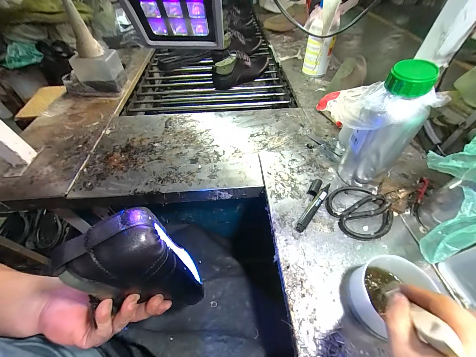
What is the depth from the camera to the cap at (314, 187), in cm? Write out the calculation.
Opposite edges: (319, 178), (311, 195)
True span across the line of sight ≈ 3.7 cm
Span in the image = √((319 - 311)² + (195 - 178)²) = 19 px
Focal length ≈ 200 px
Distance = focal length · true span / span in the image = 200 · 3.7 / 19 = 38.9 cm
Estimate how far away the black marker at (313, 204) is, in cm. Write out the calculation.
Opposite edges: (322, 181), (298, 232)
True span across the line of sight ≈ 10.7 cm
Span in the image = √((322 - 298)² + (232 - 181)²) = 56 px
Distance = focal length · true span / span in the image = 200 · 10.7 / 56 = 38.2 cm
